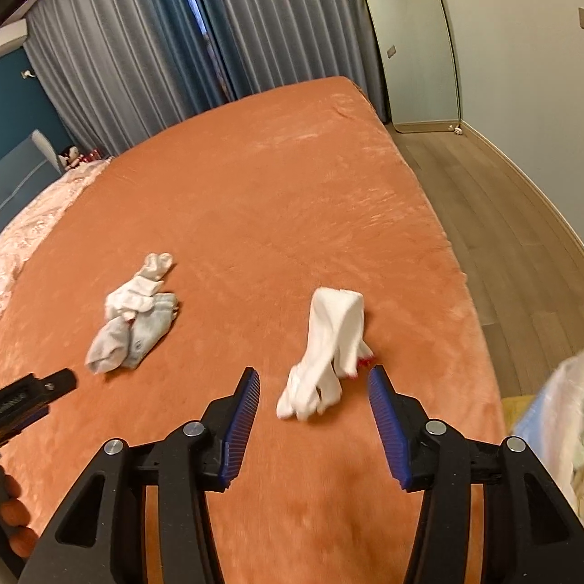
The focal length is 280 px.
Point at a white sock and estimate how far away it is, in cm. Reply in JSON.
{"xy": [330, 359], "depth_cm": 17.4}
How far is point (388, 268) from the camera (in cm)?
26.7
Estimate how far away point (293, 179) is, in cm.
41.0
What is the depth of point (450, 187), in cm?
108.9
